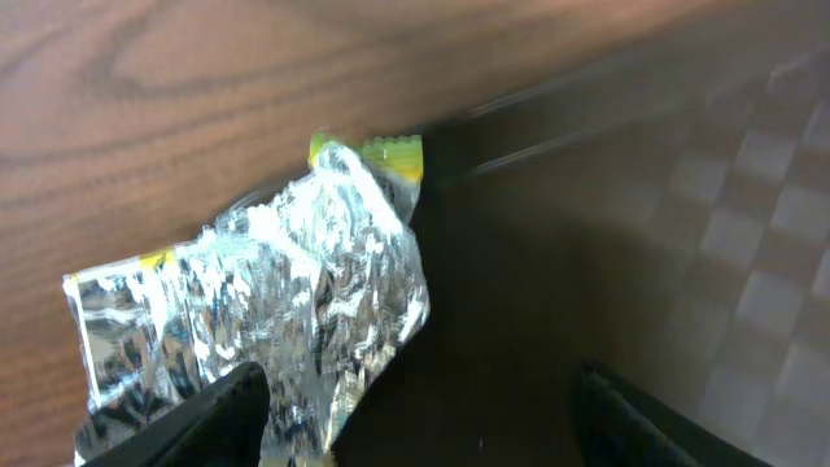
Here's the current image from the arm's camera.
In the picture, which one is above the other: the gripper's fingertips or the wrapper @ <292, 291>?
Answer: the wrapper @ <292, 291>
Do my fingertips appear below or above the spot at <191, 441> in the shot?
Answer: above
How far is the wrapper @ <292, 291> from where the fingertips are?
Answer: 3.6 centimetres
